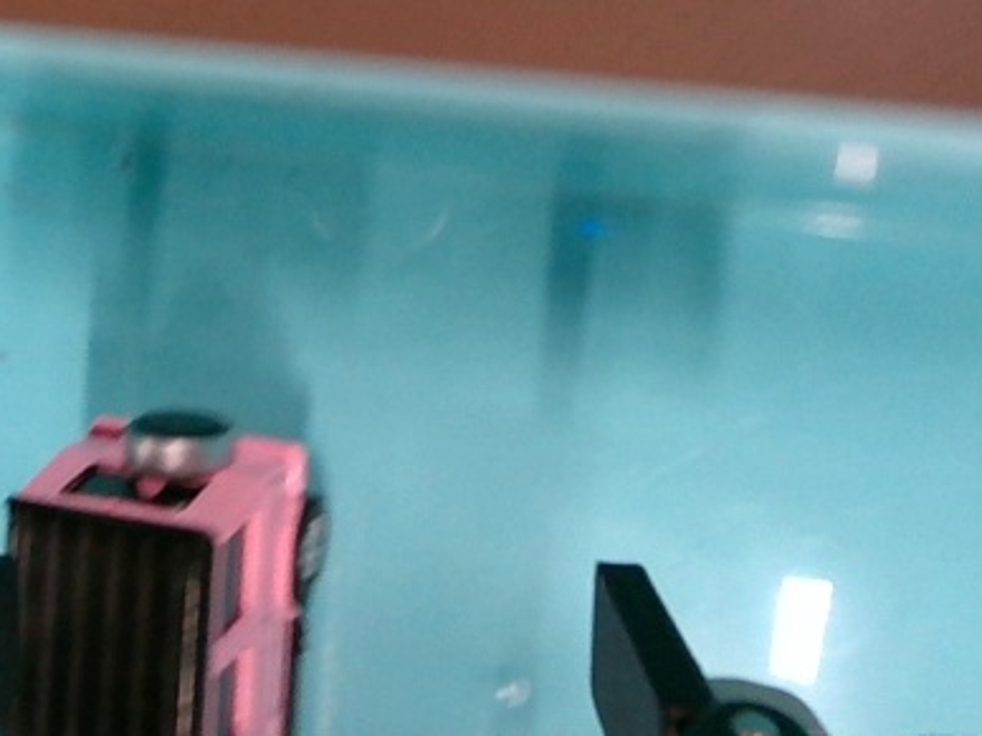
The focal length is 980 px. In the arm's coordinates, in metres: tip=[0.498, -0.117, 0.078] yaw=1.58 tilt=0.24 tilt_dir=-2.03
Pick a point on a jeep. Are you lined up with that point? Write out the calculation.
Jeep: pixel (165, 631)
Going straight down, the gripper lands at: (389, 481)
Gap right in the picture ≈ -0.030 m
Gap up in the picture ≈ -0.014 m
Picture right, in the arm's axes = (cos(yaw), sin(yaw)) = (cos(1.58), sin(1.58)) = (-0.009, 1.000)
Picture up, in the arm's axes = (-sin(yaw), cos(yaw)) = (-1.000, -0.009)
Move = gap right × picture right + gap up × picture up = -0.030 × (-0.009, 1.000) + (-0.014) × (-1.000, -0.009) = (0.014, -0.030) m
New position = tip + move = (0.498, -0.117) + (0.014, -0.030) = (0.512, -0.147) m
Distance to move = √(0.014² + (-0.030)²) = 0.033 m
Lined up (within 0.02 m)? 0.033 ≥ 0.02, so no
